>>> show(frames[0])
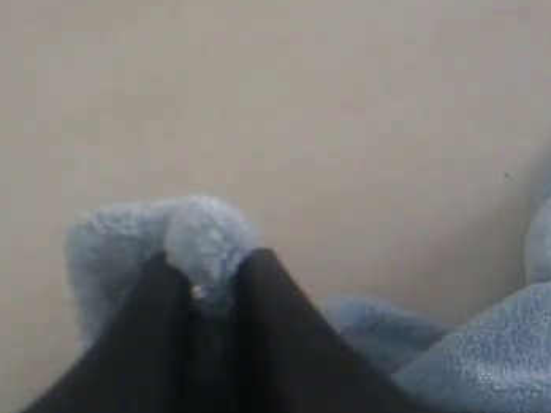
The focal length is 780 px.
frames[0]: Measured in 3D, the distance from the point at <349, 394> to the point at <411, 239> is 39.4 cm.
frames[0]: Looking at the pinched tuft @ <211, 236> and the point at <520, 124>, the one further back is the point at <520, 124>.
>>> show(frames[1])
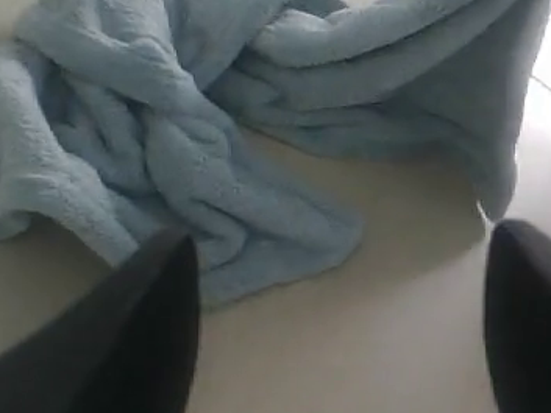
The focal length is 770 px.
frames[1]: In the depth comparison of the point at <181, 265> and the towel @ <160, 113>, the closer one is the point at <181, 265>.
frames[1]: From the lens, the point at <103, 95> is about 43.3 cm away.
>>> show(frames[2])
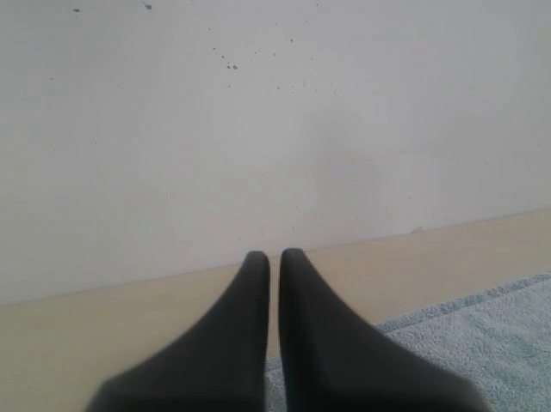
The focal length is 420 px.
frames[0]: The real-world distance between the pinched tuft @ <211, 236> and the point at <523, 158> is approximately 41.5 cm.
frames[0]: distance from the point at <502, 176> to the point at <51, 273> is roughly 27.8 cm
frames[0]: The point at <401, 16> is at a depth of 57.3 cm.
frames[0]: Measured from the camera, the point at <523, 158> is 50.4 cm away.
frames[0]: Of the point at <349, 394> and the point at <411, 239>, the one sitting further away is the point at <411, 239>.
